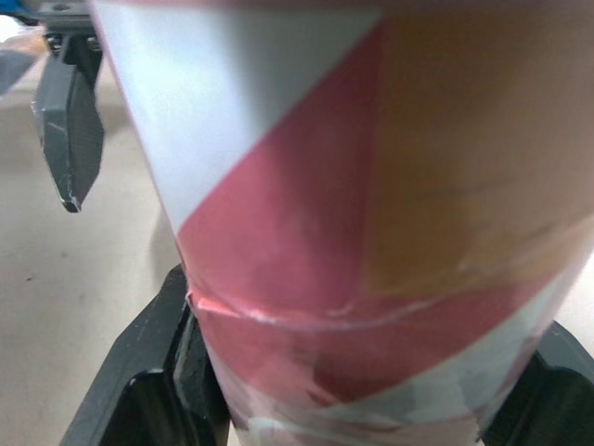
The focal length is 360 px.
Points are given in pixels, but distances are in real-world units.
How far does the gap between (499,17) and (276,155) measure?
0.025 metres

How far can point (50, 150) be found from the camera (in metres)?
0.111

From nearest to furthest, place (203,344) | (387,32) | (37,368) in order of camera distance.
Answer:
(387,32), (203,344), (37,368)

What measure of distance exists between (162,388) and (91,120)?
0.112 meters

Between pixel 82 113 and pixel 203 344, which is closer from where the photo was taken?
pixel 203 344

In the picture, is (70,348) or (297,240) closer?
(297,240)

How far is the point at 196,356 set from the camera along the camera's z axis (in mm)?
61

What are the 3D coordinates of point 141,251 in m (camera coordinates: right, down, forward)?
(-0.061, 0.011, 0.142)

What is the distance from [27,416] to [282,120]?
0.357 feet

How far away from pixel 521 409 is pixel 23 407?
11.9 centimetres

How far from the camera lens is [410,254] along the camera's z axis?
0.143 feet

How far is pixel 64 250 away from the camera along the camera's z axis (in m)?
0.141

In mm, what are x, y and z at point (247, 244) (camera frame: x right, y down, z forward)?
(-6, 3, 46)

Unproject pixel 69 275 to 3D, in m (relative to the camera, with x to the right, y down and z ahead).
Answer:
(-0.084, 0.019, 0.131)

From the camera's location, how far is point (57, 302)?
0.401 feet

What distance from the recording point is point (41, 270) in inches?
5.21

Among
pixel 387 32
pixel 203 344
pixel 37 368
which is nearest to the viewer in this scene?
pixel 387 32

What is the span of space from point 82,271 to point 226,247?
0.112 m

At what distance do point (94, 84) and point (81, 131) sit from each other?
0.095 ft

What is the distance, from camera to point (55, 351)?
108 millimetres

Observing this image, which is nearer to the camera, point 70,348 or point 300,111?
point 300,111

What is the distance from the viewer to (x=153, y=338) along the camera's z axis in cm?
6.2

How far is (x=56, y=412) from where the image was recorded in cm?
9.5
